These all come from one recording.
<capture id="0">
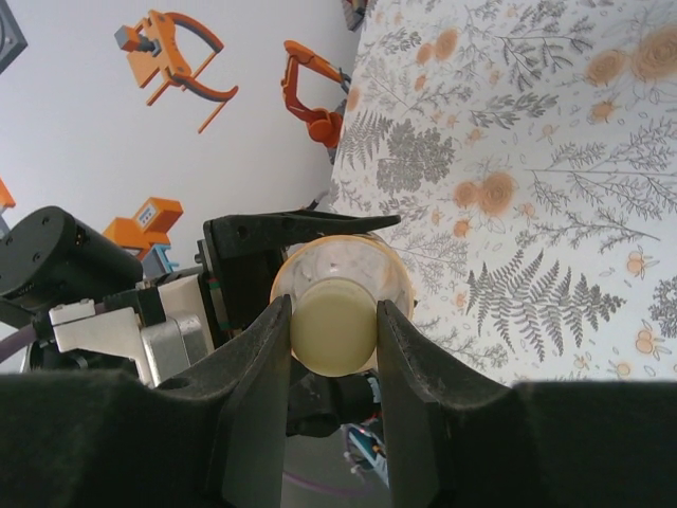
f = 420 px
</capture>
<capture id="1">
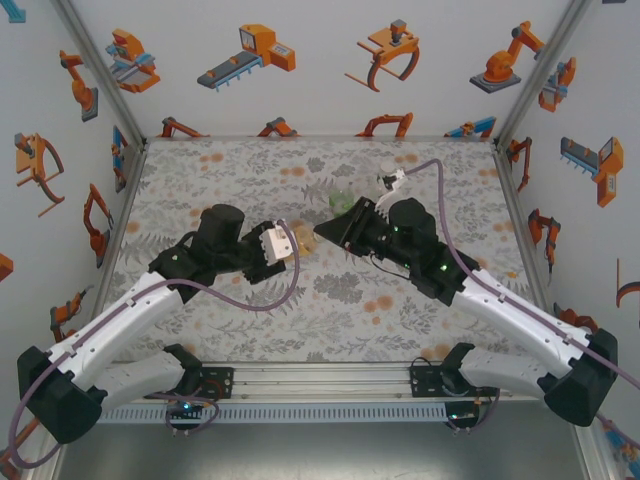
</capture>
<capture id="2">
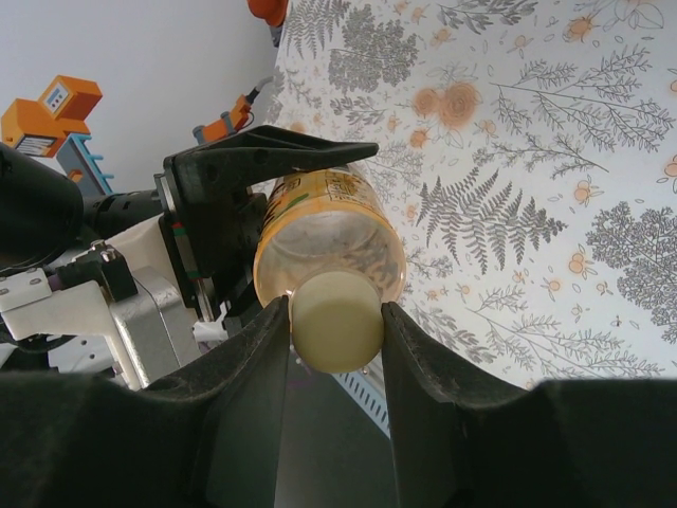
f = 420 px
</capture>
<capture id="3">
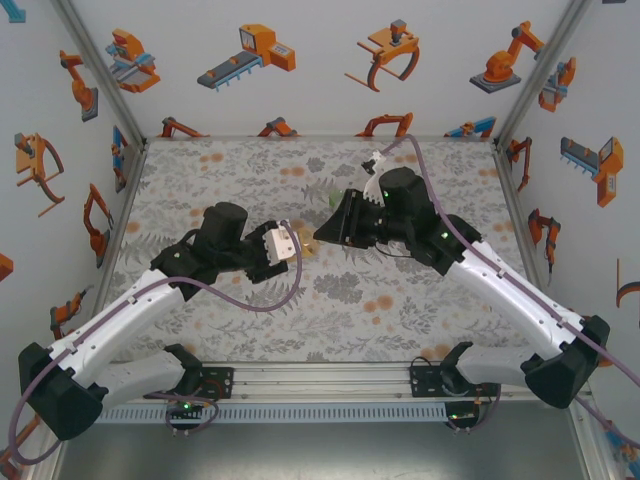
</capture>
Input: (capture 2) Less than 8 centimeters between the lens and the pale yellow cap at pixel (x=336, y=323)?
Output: No.
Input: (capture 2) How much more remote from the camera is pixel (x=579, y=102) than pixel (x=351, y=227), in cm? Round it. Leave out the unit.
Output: 17
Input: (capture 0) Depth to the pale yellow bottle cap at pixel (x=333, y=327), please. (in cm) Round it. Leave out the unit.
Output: 14
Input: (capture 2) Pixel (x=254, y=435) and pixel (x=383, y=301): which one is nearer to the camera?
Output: pixel (x=254, y=435)
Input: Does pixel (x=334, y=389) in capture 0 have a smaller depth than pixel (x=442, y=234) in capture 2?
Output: No.
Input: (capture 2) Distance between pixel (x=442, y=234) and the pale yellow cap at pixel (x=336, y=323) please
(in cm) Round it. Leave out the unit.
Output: 33
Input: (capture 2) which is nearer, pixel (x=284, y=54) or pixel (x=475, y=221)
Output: pixel (x=475, y=221)
